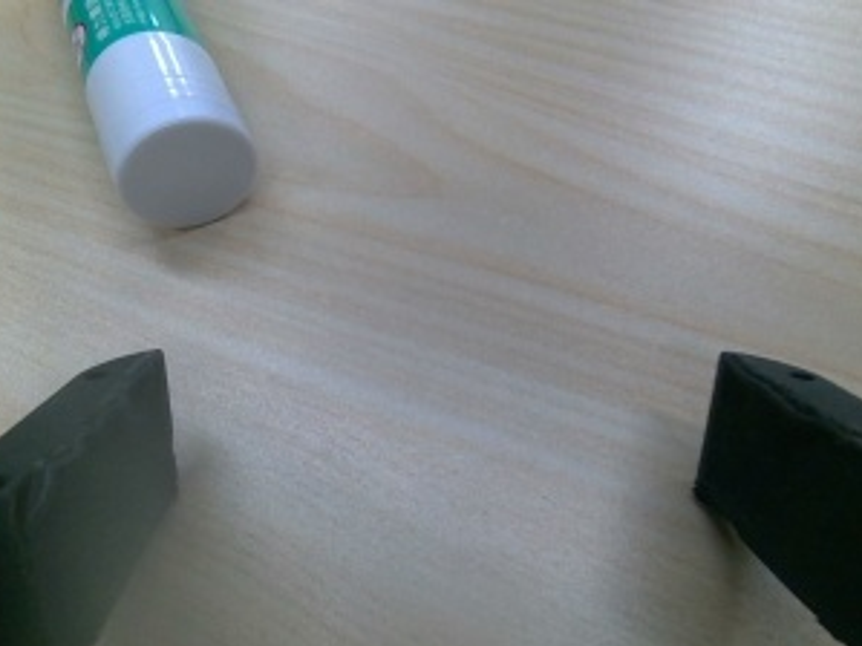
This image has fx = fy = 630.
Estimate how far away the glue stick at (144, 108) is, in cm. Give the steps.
Actual size ≈ 2.4 cm
Edge pixels: (97, 123), (224, 84)
Apparent size = sqrt((224 - 97)^2 + (123 - 84)^2) = 133 px
Distance from the camera = focal length * actual size / apparent size = 630 * 2.4 / 133 = 11.4 cm
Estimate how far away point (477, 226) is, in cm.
12.7
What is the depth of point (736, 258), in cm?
12.4
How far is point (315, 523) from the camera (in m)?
0.099
